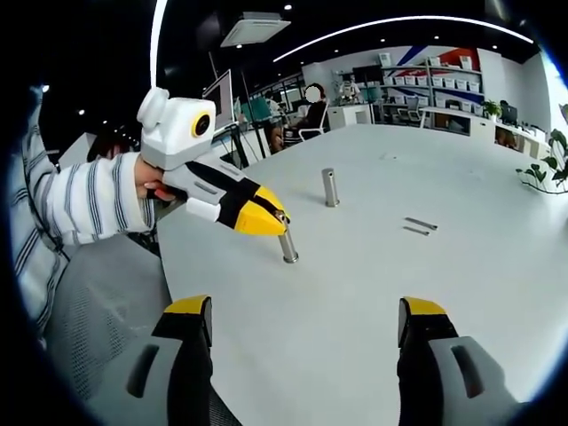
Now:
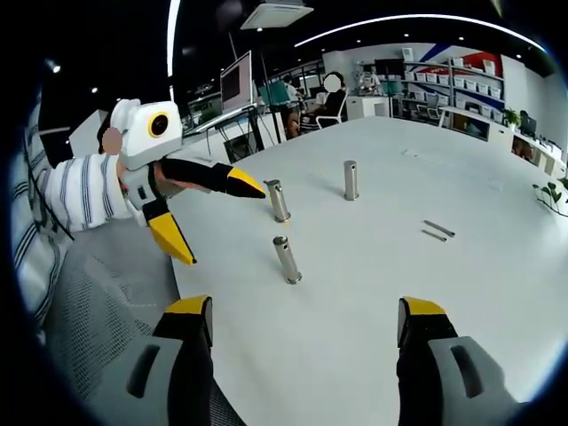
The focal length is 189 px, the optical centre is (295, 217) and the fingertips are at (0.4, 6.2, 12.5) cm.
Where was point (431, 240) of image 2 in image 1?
[413, 235]
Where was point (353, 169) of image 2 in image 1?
[331, 176]
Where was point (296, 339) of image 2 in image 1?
[292, 340]
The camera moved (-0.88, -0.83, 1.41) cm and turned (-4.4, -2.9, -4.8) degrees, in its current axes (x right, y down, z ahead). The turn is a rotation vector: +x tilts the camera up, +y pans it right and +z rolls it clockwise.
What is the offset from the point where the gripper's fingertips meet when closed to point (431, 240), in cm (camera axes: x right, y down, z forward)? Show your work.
Same point in image 1: (413, 235)
Lens distortion: too large to triangulate
Depth ≈ 20.2 cm
Right of the camera ≈ 17.9 cm
Down from the camera ≈ 3.0 cm
Offset = (right, down, depth) − fingertips = (17.9, 3.0, 20.2) − (0.4, 6.2, 12.5) = (17.5, -3.2, 7.7) cm
Between the fingers? no
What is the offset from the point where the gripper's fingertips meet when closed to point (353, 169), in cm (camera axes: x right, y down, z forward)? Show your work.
Same point in image 1: (331, 176)
Lens distortion: small
Without the rotation = (331, 176) rotated by (4.4, 2.9, 4.8) degrees = (346, 164)
Parallax in x = 346 − 353 = -7 px, too small to triangulate
Depth ≈ 27.4 cm
Right of the camera ≈ 8.9 cm
Down from the camera ≈ -7.5 cm
Offset = (right, down, depth) − fingertips = (8.9, -7.5, 27.4) − (0.4, 6.2, 12.5) = (8.5, -13.7, 14.9) cm
Between the fingers? no
